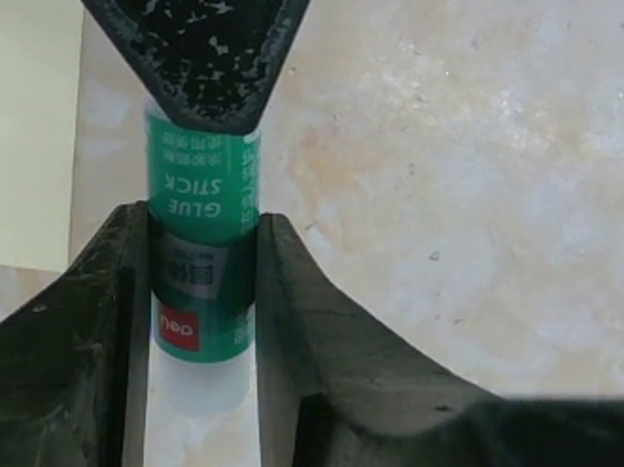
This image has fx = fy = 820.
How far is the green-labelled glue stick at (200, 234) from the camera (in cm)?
13.9
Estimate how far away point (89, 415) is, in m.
0.078
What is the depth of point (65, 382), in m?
0.074
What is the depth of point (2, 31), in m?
0.251
